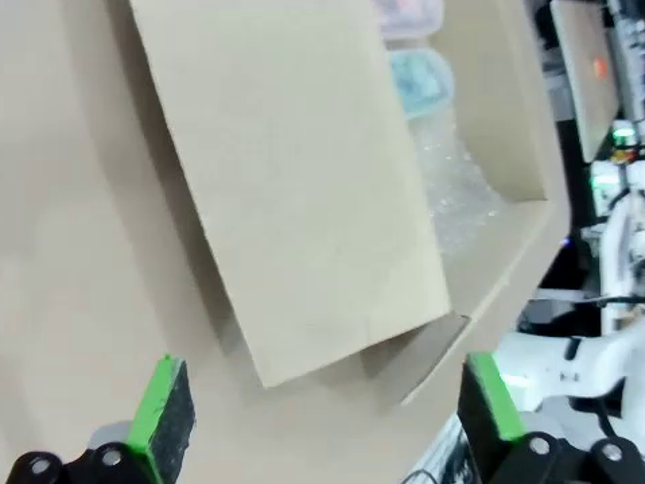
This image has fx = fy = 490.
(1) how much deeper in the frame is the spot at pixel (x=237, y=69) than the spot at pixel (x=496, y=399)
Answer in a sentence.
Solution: My estimate is 126 millimeters.
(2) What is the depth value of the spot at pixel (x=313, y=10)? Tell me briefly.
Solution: Estimated at 244 millimeters.
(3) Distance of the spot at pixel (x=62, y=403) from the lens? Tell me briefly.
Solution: Approximately 219 millimeters.
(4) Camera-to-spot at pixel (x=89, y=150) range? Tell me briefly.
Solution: Looks like 236 millimeters.
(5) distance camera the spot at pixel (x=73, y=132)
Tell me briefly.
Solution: About 230 millimeters from the camera.
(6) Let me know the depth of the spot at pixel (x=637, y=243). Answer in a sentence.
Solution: The camera is 2515 millimeters from the spot at pixel (x=637, y=243).
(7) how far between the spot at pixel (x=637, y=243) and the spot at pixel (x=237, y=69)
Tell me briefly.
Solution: Around 2991 millimeters, point to point.
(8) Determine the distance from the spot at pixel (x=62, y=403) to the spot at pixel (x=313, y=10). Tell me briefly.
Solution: Around 248 millimeters, point to point.
